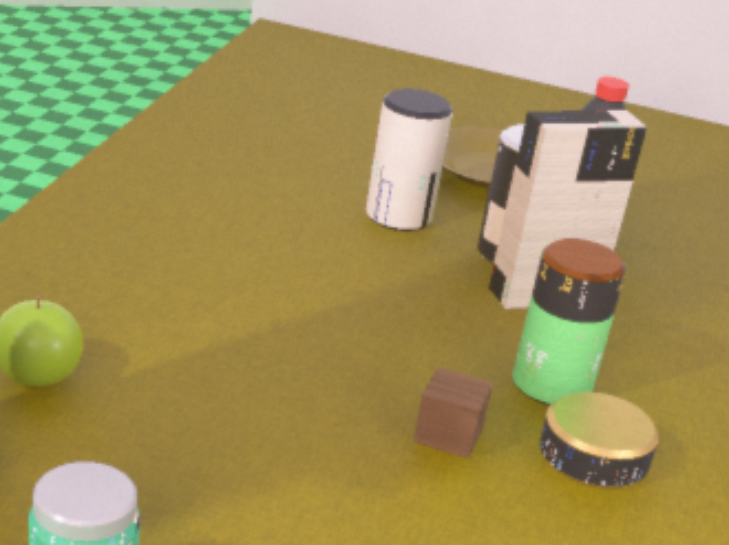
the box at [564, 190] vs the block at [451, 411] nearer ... The block
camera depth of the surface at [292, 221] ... 133.8 centimeters
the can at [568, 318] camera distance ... 106.9 centimeters
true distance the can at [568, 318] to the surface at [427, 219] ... 31.4 centimeters
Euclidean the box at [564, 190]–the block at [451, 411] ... 27.2 centimeters
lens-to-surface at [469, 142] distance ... 154.3 centimeters
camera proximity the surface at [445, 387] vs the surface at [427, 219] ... The surface at [445, 387]
